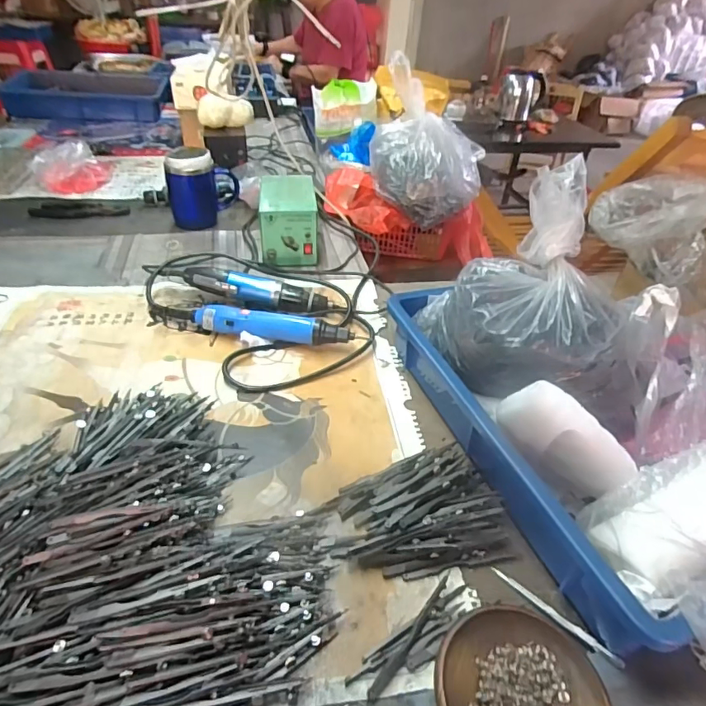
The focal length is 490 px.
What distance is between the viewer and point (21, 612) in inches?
14.17

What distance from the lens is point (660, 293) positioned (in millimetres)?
472

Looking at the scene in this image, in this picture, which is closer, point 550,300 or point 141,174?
point 550,300

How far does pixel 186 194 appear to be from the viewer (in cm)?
83.9

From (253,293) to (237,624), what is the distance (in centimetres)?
42.5

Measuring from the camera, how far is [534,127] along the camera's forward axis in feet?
6.716

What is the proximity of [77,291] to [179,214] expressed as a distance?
0.239 m

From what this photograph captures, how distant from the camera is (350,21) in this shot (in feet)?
5.999

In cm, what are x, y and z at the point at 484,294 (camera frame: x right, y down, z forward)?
(12.7, -5.7, 48.0)

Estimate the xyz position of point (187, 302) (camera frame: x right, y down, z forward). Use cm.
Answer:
(-23.3, -7.1, 69.1)

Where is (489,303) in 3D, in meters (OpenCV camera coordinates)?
(0.131, -0.048, 0.476)

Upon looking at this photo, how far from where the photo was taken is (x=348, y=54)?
1.876 m

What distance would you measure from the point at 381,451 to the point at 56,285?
54.6cm

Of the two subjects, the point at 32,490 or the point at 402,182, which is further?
the point at 402,182

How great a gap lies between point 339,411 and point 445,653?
265 mm

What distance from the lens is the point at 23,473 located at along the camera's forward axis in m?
0.451

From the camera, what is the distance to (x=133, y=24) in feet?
6.211

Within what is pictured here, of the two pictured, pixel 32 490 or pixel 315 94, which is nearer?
pixel 32 490

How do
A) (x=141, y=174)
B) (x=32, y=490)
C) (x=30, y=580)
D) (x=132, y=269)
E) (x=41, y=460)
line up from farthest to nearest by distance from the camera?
(x=141, y=174)
(x=132, y=269)
(x=41, y=460)
(x=32, y=490)
(x=30, y=580)

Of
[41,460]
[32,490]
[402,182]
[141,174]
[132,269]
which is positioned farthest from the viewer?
[141,174]

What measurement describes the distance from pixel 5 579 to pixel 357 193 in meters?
0.799

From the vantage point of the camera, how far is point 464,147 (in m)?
0.946

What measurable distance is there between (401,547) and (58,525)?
0.277m
